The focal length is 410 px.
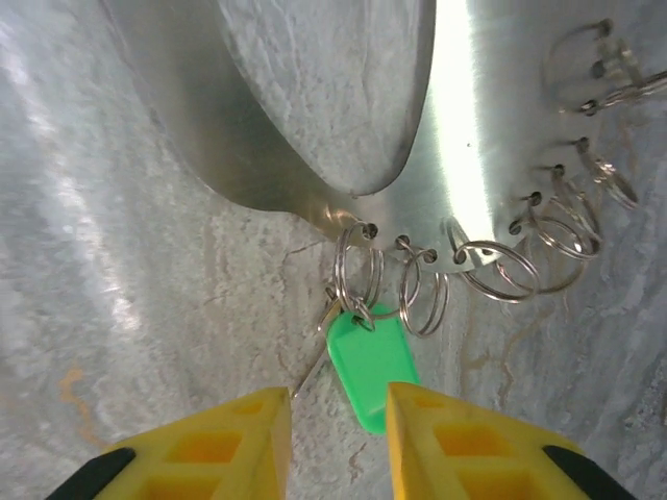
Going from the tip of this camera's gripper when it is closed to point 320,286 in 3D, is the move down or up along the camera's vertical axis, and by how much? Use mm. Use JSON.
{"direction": "up", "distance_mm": 25}

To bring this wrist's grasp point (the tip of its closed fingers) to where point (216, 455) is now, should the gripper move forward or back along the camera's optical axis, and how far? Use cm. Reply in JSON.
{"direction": "back", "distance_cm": 2.0}

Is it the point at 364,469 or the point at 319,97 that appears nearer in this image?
the point at 319,97

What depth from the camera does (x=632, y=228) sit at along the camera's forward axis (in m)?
0.13

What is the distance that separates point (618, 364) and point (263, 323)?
5.00 inches

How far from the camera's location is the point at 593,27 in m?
0.10

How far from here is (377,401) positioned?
121mm

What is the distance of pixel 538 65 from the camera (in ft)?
0.34

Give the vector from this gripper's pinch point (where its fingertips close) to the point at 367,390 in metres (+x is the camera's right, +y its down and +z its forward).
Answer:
(0.008, 0.006, 0.026)

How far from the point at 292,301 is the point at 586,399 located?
11.6 cm

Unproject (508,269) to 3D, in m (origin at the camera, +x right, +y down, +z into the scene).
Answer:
(0.052, 0.006, 0.122)

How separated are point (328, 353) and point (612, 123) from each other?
10.4 centimetres

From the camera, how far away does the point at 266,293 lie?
0.359 ft

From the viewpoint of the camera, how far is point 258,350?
114 mm

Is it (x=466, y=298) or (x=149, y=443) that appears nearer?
(x=149, y=443)

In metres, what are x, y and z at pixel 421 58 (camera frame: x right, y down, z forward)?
(0.021, -0.047, 0.099)

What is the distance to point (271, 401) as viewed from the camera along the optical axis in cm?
8.1

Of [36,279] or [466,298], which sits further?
[466,298]

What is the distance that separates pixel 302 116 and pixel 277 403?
0.213 feet

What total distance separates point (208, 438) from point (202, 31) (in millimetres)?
83

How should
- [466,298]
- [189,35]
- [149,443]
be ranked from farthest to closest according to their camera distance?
[466,298]
[189,35]
[149,443]

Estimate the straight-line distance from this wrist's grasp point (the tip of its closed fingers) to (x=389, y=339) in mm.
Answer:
30

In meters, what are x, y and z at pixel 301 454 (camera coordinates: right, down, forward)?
(-0.011, 0.065, 0.128)

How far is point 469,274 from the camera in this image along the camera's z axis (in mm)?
120

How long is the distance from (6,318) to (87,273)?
0.073 ft

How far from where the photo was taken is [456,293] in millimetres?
121

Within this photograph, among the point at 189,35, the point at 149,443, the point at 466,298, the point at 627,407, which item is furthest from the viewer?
the point at 627,407
